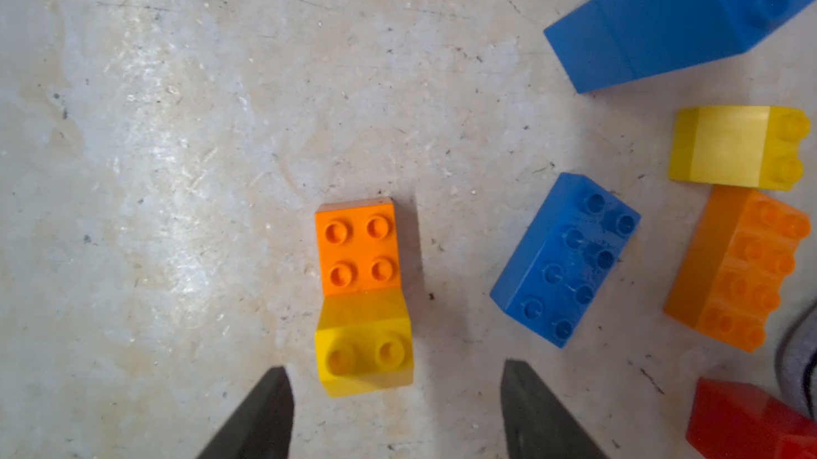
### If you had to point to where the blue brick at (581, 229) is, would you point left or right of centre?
right

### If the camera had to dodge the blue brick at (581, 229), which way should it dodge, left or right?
left

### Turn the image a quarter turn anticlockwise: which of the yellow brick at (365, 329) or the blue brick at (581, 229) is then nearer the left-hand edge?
the blue brick

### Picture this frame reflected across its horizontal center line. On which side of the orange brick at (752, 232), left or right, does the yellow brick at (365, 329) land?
left

